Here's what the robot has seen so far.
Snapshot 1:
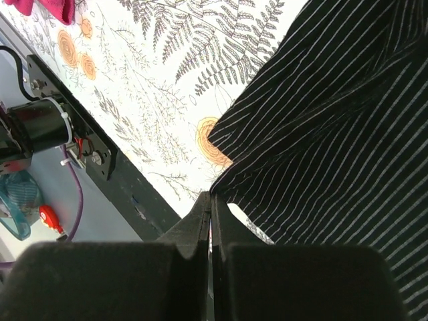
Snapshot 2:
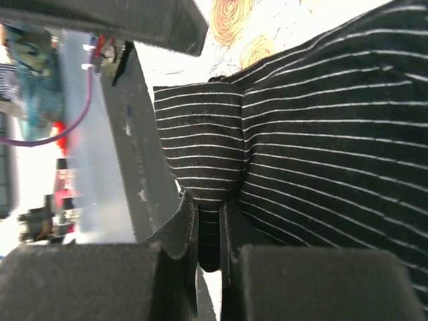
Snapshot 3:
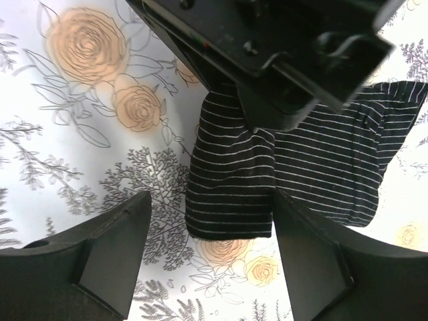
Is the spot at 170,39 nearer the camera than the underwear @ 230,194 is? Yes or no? Yes
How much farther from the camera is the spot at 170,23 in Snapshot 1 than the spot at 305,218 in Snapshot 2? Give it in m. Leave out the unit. 0.086
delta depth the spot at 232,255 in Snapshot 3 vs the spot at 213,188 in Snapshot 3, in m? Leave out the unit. 0.051
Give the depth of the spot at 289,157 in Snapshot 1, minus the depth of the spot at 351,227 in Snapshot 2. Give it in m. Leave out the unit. 0.076
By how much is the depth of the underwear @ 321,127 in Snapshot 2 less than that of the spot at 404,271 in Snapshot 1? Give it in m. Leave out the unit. 0.050
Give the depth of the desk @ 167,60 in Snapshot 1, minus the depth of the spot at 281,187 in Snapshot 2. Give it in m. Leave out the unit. 0.095
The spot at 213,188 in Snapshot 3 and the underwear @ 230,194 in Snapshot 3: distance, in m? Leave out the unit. 0.010
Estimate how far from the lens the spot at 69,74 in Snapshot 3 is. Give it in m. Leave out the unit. 0.143
